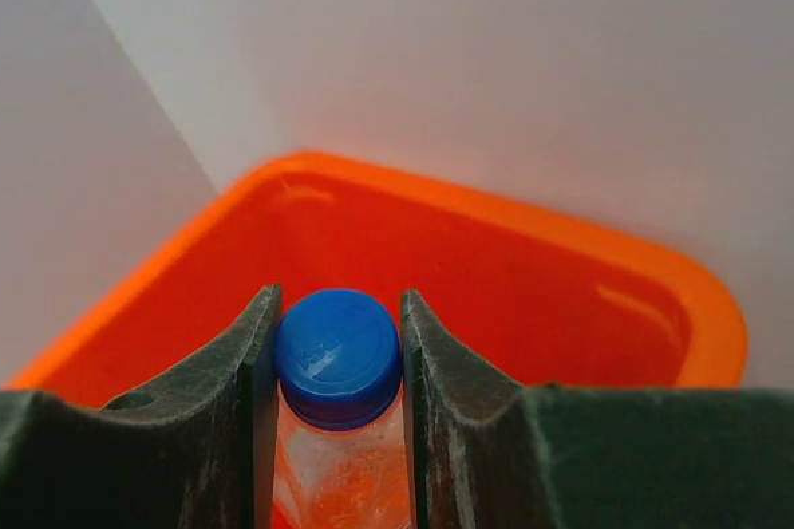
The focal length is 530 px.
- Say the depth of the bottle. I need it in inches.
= 5.2
